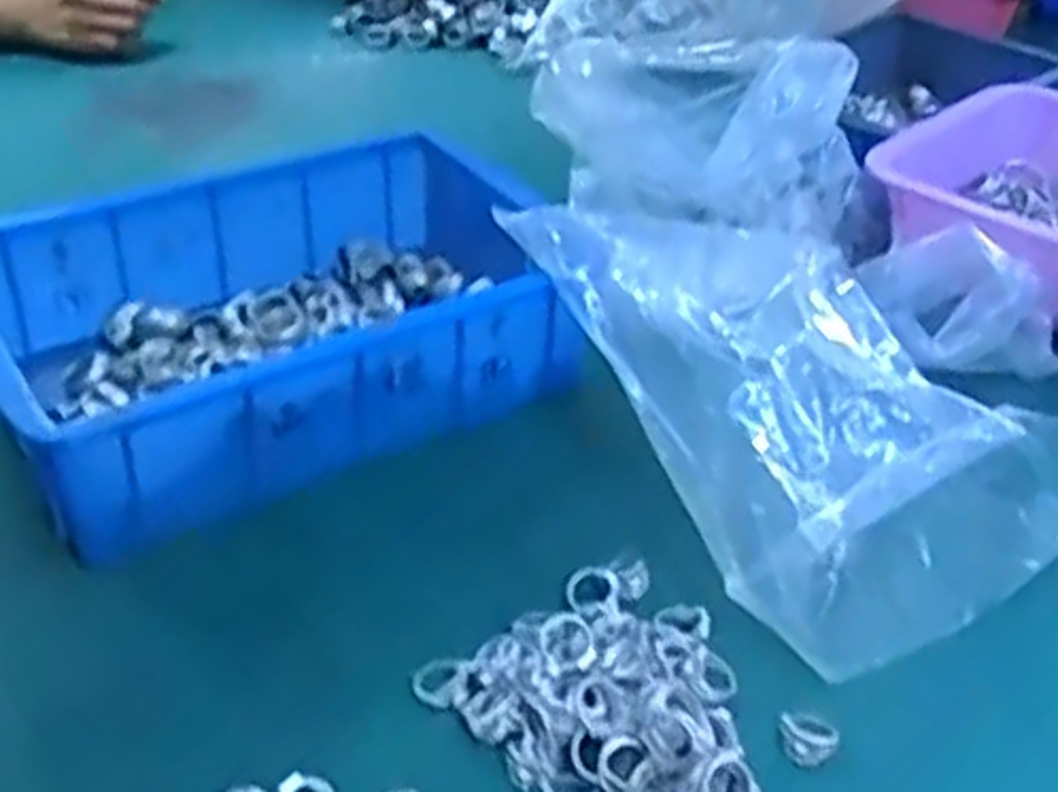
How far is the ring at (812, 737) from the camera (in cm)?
51.4
